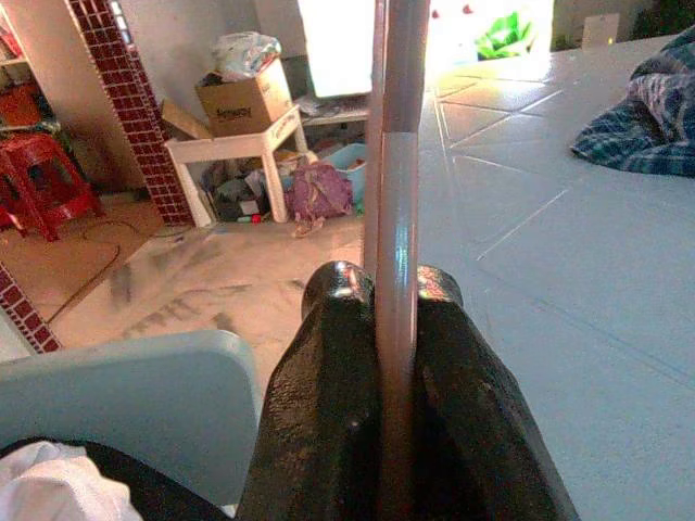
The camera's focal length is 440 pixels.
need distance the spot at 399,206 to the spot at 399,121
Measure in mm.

14 mm

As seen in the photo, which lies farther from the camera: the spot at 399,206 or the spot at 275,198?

the spot at 275,198

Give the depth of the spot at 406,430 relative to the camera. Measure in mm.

65 mm

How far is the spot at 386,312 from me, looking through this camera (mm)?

67 mm

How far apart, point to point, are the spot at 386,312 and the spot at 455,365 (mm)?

13 mm

